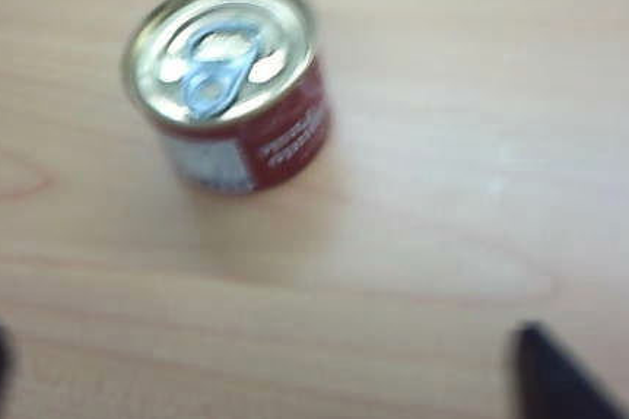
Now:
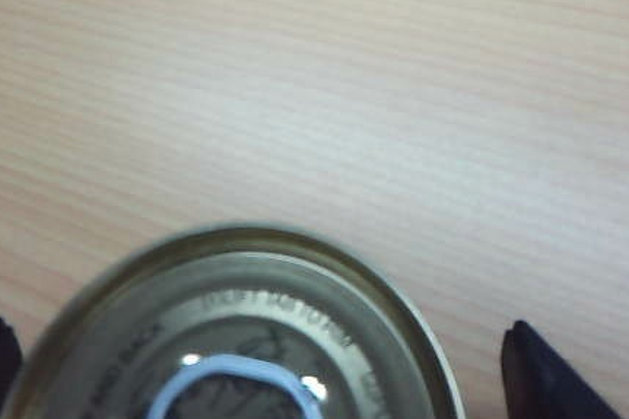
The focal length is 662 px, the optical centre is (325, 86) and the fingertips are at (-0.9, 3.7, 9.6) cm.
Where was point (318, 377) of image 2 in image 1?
[261, 23]
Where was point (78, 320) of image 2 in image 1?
[161, 10]
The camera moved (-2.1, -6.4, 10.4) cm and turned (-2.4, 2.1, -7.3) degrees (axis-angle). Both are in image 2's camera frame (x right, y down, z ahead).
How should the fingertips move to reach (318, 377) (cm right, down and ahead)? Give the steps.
In image 1: (261, 23)
Lens distortion: small
Corrected for the turn = (261, 23) rotated by (2.4, -2.1, 7.3) degrees = (246, -15)
Shift in y = -15 - 377 = -392 px
Pixels from centre = -15 - 86 = -101 px
Depth = (focal length * move down - pixels from centre * move ahead) / shift = (662 * (-6.4) - (-101) * 10.4) / (-392) = (-4236.8 - (-1050.4)) / (-392) = -3186.4 / (-392) = 8.1 cm
Right of the camera = (x - centre x) * depth / focal length = (318 - 325) * 8.1 / 662 = -0.1 cm
Down from the camera = (y - centre y) * depth / focal length = (377 - 86) * 8.1 / 662 = 3.6 cm
From the fingertips = (right, down, depth) - fingertips = (-0.1, 3.6, 8.1) - (-0.9, 3.7, 9.6) = (0.8, -0.1, -1.5) cm
Between the fingers? yes
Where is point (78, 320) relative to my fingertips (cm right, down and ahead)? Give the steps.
In image 1: (161, 10)
Lens distortion: small
Corrected for the turn = (161, 10) rotated by (2.4, -2.1, 7.3) degrees = (147, -41)
Shift in y = -41 - 320 = -361 px
Pixels from centre = -41 - 86 = -127 px
Depth = (focal length * move down - pixels from centre * move ahead) / shift = (662 * (-6.4) - (-127) * 10.4) / (-361) = (-4236.8 - (-1320.8)) / (-361) = -2916 / (-361) = 8.1 cm
Right of the camera = (x - centre x) * depth / focal length = (78 - 325) * 8.1 / 662 = -3.0 cm
Down from the camera = (y - centre y) * depth / focal length = (320 - 86) * 8.1 / 662 = 2.9 cm
From the fingertips = (right, down, depth) - fingertips = (-3.0, 2.9, 8.1) - (-0.9, 3.7, 9.6) = (-2.1, -0.8, -1.5) cm
Between the fingers? maybe
